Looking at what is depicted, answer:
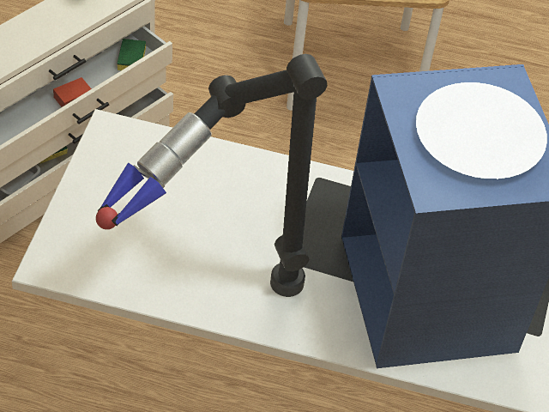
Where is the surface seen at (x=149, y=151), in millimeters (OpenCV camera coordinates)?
(-221, -96, 2287)

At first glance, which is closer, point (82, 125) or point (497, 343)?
point (497, 343)

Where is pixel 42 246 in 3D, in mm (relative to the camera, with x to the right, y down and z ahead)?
(-474, 83, 2644)

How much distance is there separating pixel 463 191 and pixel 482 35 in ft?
6.94

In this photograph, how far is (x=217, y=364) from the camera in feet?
10.90

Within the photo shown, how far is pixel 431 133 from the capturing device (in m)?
2.26

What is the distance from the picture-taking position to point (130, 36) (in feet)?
11.94

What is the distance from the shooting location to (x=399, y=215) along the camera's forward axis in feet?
8.06

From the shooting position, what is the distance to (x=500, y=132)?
2285mm

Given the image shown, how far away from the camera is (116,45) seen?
11.842 ft

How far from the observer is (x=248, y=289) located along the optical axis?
261.5 centimetres

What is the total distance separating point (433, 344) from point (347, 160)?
1.39 meters

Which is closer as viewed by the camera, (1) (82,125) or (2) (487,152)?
(2) (487,152)

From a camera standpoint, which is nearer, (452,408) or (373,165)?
(373,165)

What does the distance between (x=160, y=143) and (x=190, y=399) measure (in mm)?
1133

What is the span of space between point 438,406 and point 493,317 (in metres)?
0.90

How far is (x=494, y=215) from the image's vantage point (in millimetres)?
2198
